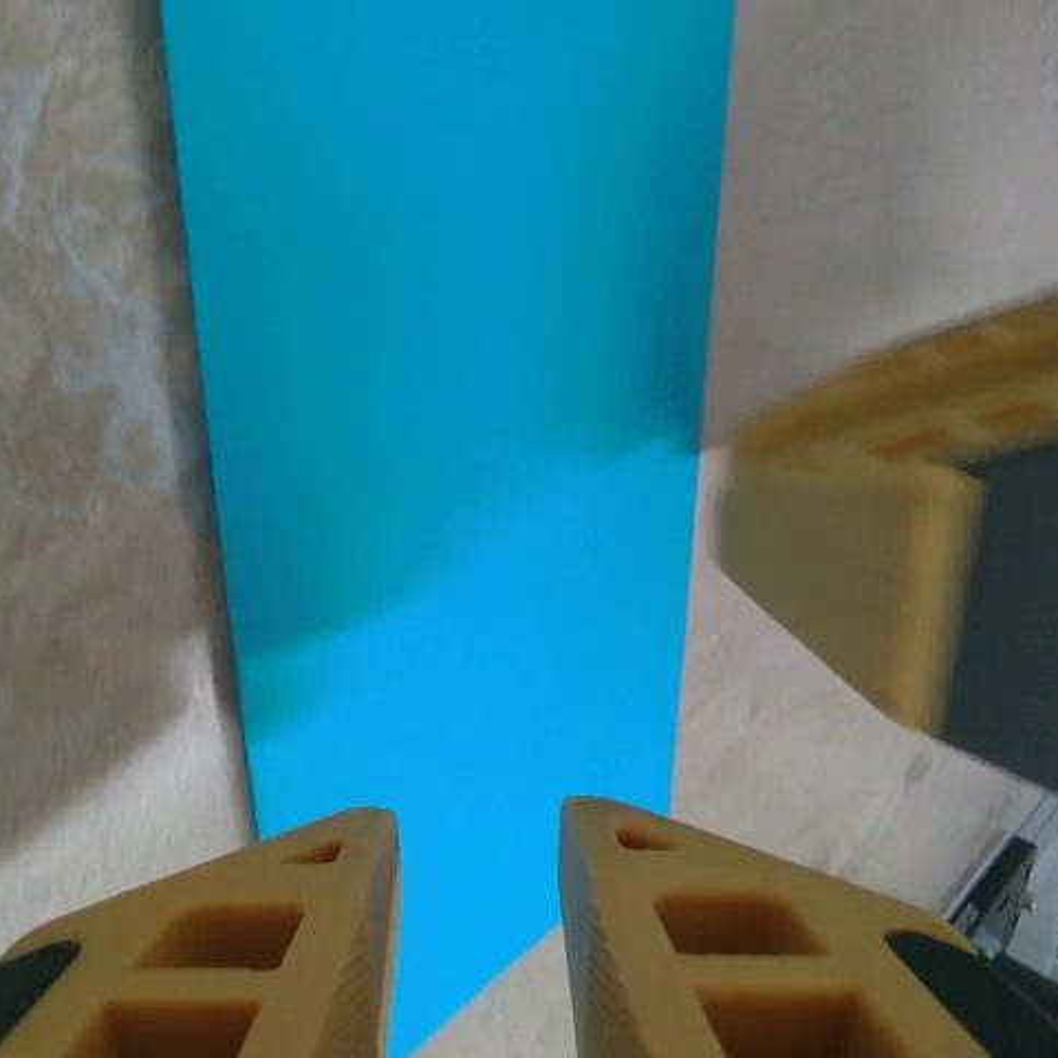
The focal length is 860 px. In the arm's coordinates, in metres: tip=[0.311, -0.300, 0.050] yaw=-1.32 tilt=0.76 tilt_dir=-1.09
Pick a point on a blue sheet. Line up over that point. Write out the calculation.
Blue sheet: pixel (452, 203)
Where the gripper would land: (311, 724)
Gap right in the picture ≈ 0.023 m
Gap up in the picture ≈ 0.067 m
Picture right, in the arm's axes = (cos(yaw), sin(yaw)) = (cos(-1.32), sin(-1.32)) = (0.248, -0.969)
Picture up, in the arm's axes = (-sin(yaw), cos(yaw)) = (0.969, 0.248)
Move = gap right × picture right + gap up × picture up = 0.023 × (0.248, -0.969) + 0.067 × (0.969, 0.248) = (0.071, -0.006) m
Target = tip + move = (0.311, -0.300) + (0.071, -0.006) = (0.382, -0.306) m
Length of the move = √(0.071² + (-0.006)²) = 0.071 m
Lined up to begin with (within 0.02 m)? 0.071 ≥ 0.02, so no
